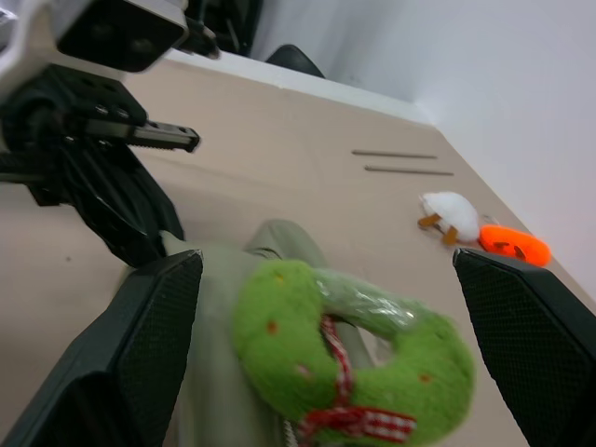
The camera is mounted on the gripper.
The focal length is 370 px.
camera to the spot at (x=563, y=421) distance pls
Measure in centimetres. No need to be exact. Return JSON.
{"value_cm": 6}
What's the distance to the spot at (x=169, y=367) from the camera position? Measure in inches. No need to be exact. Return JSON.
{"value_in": 3}
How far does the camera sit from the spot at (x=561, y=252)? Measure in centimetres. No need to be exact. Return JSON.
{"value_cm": 56}
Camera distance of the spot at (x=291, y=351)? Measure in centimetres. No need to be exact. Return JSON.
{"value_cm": 12}
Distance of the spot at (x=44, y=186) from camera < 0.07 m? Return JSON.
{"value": false}
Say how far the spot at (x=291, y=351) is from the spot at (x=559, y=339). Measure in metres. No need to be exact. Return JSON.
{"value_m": 0.08}
